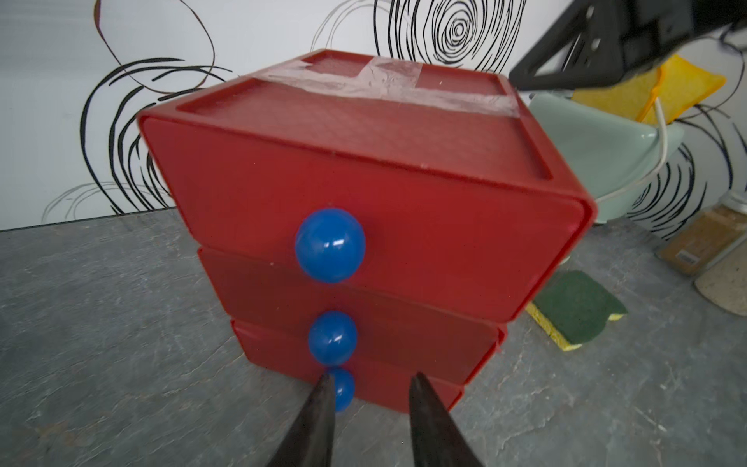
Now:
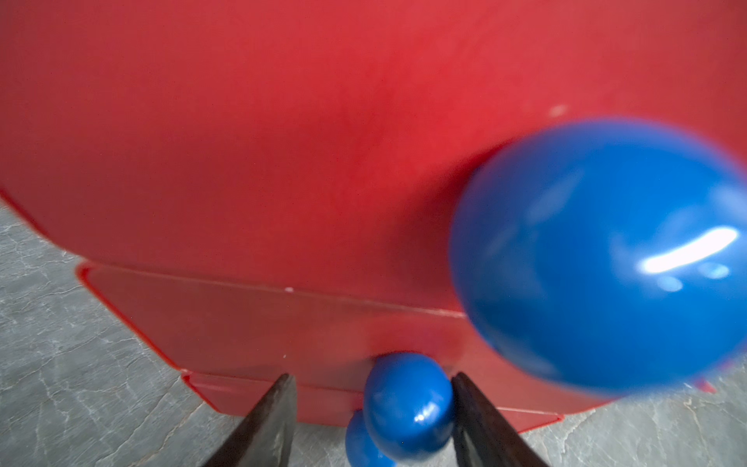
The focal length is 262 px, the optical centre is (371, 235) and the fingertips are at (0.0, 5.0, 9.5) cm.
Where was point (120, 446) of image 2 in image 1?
[193, 370]
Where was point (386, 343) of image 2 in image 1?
[324, 303]
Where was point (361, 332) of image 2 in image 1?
[310, 294]
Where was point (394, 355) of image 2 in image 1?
[328, 310]
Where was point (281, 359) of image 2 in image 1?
[276, 311]
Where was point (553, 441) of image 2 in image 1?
[494, 439]
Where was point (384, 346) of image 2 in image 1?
[323, 306]
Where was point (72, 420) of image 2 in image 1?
[172, 350]
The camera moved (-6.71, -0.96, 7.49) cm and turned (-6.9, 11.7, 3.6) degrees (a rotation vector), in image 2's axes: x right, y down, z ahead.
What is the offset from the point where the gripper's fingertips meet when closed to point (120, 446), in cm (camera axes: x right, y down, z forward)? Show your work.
In image 1: (193, 370)
Lens distortion: small
Corrected for the turn = (193, 370) rotated by (6.9, -11.7, -3.6) degrees = (126, 365)
Disparity in y = 365 − 446 = -81 px
Pixels from centre = 365 − 235 = 130 px
Depth = (focal length × move down − pixels from centre × move ahead) ÷ disparity = (262 × (-0.96) − 130 × 7.49) ÷ (-81) = (-251.52 − 973.7) ÷ (-81) = -1225.22 ÷ (-81) = 15.1 cm
Right of the camera ≈ -14.5 cm
Down from the camera ≈ 11.4 cm
Offset = (right, down, depth) − fingertips = (-14.5, 11.4, 15.1) − (0.0, 5.0, 9.5) = (-14.5, 6.4, 5.6) cm
Is that point where the fingertips would close? no
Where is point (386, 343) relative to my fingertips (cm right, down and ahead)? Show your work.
In image 1: (324, 303)
Lens distortion: small
Corrected for the turn = (324, 303) rotated by (6.9, -11.7, -3.6) degrees = (271, 278)
Disparity in x = 271 − 386 = -115 px
Pixels from centre = 271 − 371 = -100 px
Depth = (focal length × move right − pixels from centre × move ahead) ÷ disparity = (262 × (-6.71) − (-100) × 7.49) ÷ (-115) = (-1758.02 − (-749)) ÷ (-115) = -1009.02 ÷ (-115) = 8.8 cm
Right of the camera ≈ 0.5 cm
Down from the camera ≈ 3.4 cm
Offset = (right, down, depth) − fingertips = (0.5, 3.4, 8.8) − (0.0, 5.0, 9.5) = (0.5, -1.6, -0.7) cm
Is that point where the fingertips would close? maybe
